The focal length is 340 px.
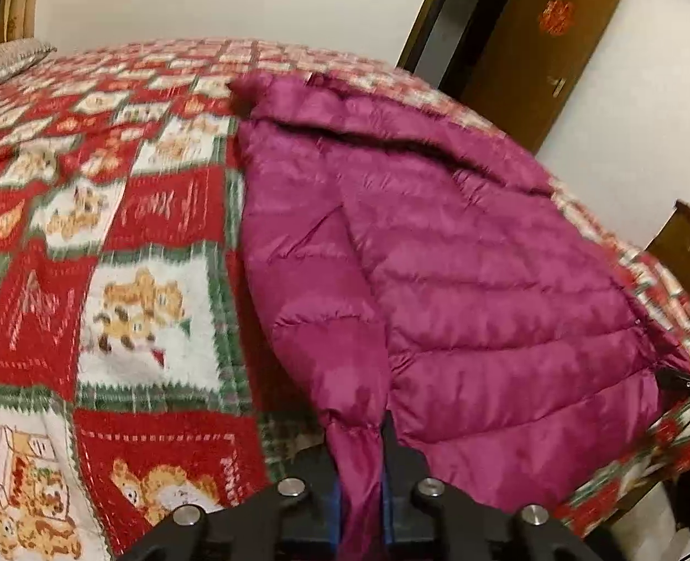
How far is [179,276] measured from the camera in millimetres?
176

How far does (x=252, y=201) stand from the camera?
8.32 inches

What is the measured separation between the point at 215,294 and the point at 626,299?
382 millimetres

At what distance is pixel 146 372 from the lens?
13.3 centimetres

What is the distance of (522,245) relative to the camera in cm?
27.9

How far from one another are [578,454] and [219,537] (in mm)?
196

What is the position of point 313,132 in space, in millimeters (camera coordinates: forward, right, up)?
(317, -31, 148)

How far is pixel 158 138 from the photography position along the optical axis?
30.9 centimetres

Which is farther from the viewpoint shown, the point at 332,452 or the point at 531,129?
the point at 531,129

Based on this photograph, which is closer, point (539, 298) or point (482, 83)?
point (539, 298)

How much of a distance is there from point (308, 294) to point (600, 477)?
258 mm

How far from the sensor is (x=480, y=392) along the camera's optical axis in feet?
0.497

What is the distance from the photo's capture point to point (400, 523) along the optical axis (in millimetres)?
63

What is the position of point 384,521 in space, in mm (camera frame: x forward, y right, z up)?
(65, 9, -56)

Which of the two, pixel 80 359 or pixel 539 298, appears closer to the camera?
pixel 80 359

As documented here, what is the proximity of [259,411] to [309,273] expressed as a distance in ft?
0.224

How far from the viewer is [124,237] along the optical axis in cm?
18.7
